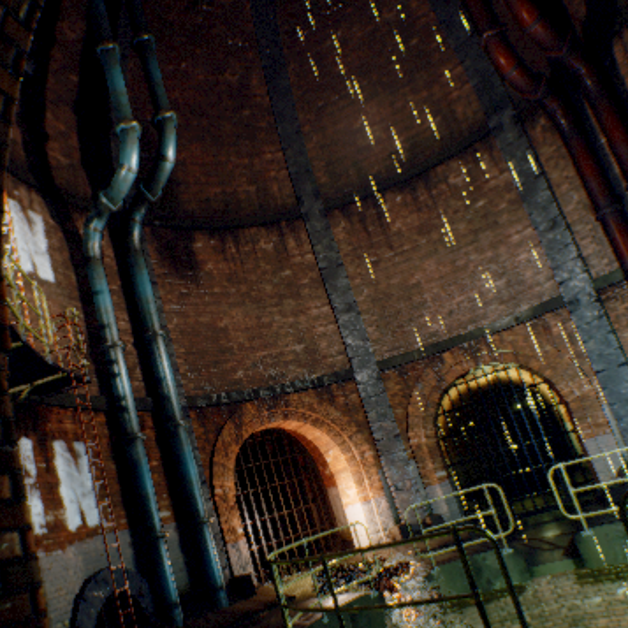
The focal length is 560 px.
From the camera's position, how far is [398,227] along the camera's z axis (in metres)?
16.6

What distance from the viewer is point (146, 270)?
13.3 meters

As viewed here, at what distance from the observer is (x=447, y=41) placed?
54.4 feet

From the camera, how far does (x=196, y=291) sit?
14726 millimetres

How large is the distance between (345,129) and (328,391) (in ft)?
25.7

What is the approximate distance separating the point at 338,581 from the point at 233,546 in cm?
311

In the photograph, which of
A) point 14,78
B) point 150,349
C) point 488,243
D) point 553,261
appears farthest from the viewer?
point 488,243

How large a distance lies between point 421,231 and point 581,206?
3.90 m

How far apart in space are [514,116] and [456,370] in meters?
6.54

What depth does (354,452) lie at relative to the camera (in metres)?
14.5

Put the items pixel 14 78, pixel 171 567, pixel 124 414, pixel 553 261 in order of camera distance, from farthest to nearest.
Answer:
pixel 553 261 → pixel 124 414 → pixel 171 567 → pixel 14 78

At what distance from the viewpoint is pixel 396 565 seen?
12300mm

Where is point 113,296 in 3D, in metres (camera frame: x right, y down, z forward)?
(-4.66, -0.37, 12.78)

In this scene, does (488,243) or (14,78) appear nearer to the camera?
(14,78)

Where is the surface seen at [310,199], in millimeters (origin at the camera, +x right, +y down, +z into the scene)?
(-180, -3210, 16935)

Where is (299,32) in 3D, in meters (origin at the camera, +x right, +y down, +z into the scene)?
(-0.51, -7.87, 17.21)

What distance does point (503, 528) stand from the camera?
15.1 m

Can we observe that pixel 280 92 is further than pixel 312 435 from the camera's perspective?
Yes

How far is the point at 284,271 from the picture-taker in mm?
16177

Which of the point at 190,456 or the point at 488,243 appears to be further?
the point at 488,243

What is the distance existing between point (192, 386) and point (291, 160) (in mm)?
7583

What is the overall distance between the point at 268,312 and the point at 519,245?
667 centimetres

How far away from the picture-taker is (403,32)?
669 inches
